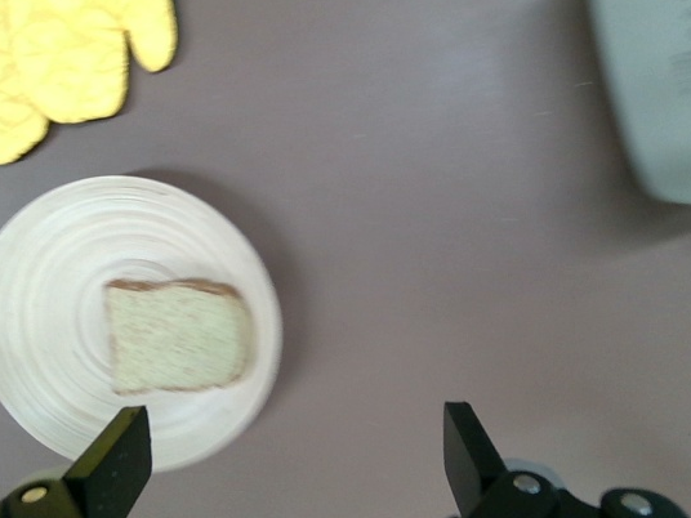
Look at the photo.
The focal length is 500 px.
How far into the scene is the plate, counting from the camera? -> 50.7 cm.
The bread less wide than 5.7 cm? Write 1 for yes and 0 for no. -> 0
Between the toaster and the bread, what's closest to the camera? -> The toaster.
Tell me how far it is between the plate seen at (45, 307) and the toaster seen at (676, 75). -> 61.0 cm.
